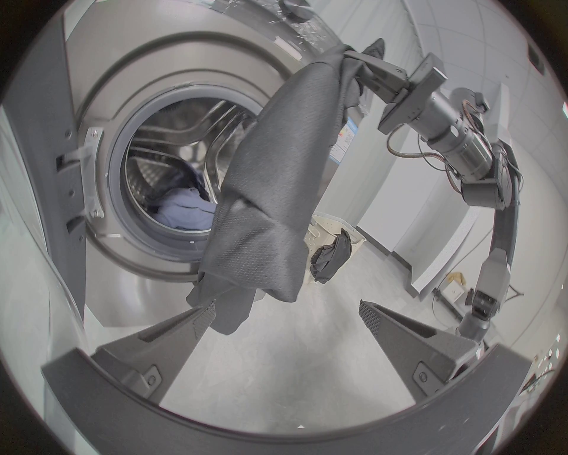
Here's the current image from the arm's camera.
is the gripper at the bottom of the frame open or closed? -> Open.
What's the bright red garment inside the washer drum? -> It's blue, not red.
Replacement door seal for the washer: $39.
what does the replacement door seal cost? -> The replacement door seal costs $39.
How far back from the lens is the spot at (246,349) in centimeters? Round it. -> ~42 cm
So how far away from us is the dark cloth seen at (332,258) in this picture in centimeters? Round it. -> ~67 cm
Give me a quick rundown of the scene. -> A front-loading washer stands open on the left with some clothing in its drum. Another robot arm on the right is holding up a dark grey cloth in front of it. Behind them is a pale room with a shiny floor and a light-coloured container with dark fabric at it.
